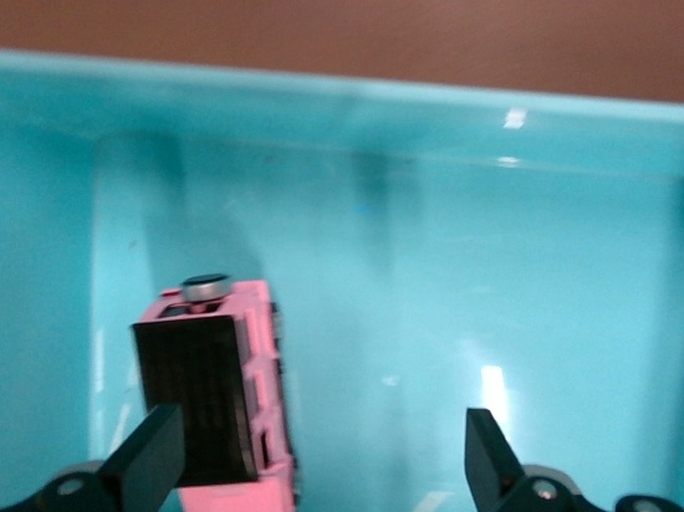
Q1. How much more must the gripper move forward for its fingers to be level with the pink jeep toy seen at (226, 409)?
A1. The pink jeep toy seen at (226, 409): 1.9 centimetres.

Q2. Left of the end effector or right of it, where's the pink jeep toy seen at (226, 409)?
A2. The pink jeep toy seen at (226, 409)? left.

